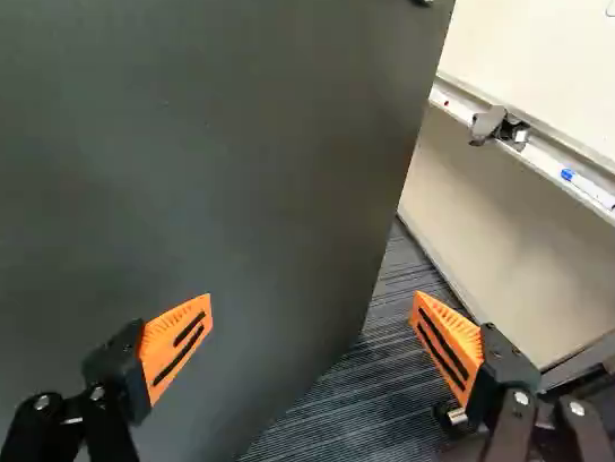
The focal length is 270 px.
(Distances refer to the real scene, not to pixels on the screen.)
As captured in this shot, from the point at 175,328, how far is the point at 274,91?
20.0 cm

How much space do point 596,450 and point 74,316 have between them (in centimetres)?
31.6

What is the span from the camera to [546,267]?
2.516 feet

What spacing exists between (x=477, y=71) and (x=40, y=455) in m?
1.03

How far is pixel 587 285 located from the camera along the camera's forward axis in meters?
0.67

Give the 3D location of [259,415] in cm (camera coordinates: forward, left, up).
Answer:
(67.8, 12.5, -47.5)

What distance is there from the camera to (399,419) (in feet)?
2.67

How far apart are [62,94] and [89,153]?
35mm

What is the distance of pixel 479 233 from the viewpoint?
3.241 feet

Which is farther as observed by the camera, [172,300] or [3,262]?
[172,300]

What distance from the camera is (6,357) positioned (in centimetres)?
19.3

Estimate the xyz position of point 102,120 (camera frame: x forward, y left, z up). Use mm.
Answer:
(166, 128, 68)

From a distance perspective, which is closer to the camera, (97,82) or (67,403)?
(67,403)

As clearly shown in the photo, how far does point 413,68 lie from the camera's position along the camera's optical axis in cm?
35.5

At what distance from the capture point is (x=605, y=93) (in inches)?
19.66

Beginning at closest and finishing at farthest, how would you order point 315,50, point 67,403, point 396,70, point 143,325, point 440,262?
point 67,403
point 143,325
point 315,50
point 396,70
point 440,262

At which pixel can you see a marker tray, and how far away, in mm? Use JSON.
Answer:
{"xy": [553, 165], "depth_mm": 592}

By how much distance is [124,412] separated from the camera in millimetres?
102
